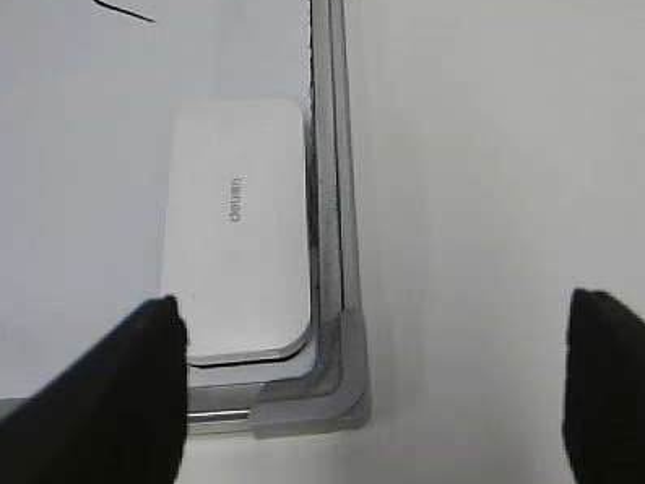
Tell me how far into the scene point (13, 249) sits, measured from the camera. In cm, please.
approx. 38.7 centimeters
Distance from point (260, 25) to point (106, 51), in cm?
approx. 8.6 centimeters
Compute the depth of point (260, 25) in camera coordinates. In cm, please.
approx. 45.2 centimeters
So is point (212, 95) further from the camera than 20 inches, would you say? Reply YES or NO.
NO
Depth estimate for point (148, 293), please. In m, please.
approx. 0.370 meters
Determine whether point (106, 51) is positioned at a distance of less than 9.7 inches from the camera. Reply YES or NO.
NO
